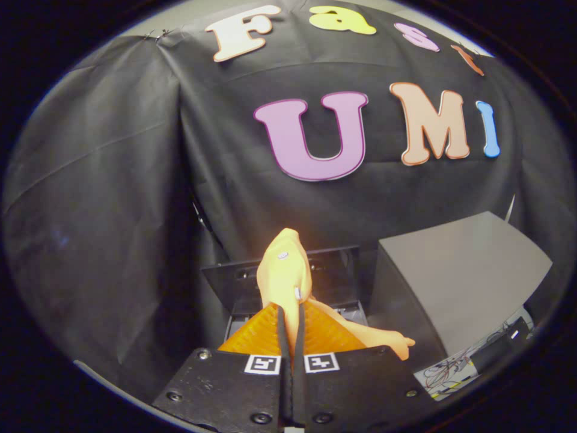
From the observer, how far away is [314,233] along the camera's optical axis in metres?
0.631

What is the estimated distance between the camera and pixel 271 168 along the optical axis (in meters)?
0.559

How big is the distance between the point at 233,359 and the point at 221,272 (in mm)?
366

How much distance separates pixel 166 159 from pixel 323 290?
528mm

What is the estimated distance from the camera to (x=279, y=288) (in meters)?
0.139

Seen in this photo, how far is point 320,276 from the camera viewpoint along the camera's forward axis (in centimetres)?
39.4

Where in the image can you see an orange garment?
(285, 271)

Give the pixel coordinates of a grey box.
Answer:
(458,282)

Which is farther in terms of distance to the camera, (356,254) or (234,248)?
(234,248)

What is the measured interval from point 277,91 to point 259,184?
322 mm

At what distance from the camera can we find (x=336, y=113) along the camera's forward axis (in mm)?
438

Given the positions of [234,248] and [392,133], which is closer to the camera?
[392,133]

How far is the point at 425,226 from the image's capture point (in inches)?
22.31

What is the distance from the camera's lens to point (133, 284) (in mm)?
280

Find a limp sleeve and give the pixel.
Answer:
(380, 340)

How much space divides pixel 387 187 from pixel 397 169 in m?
0.071

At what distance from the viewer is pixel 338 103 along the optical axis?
41.8 centimetres

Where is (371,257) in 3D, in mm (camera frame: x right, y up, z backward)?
(288, -161, -633)

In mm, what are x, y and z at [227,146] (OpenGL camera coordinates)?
(-179, 236, -525)

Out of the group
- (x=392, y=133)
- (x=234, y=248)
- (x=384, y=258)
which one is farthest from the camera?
(x=234, y=248)
